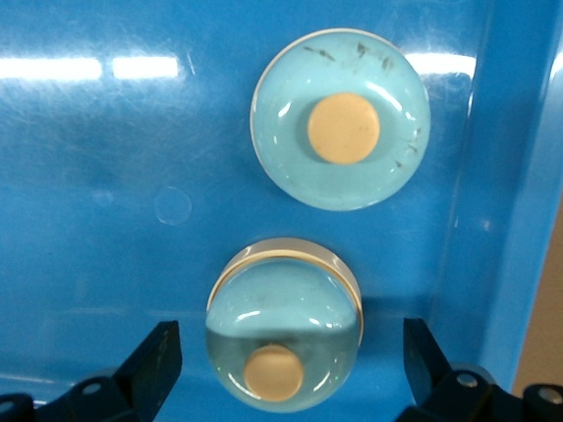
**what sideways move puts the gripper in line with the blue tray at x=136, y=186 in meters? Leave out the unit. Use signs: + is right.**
-0.063

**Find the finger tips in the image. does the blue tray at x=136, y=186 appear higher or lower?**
higher

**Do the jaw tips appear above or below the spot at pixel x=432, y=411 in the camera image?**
above

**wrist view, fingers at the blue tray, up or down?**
up

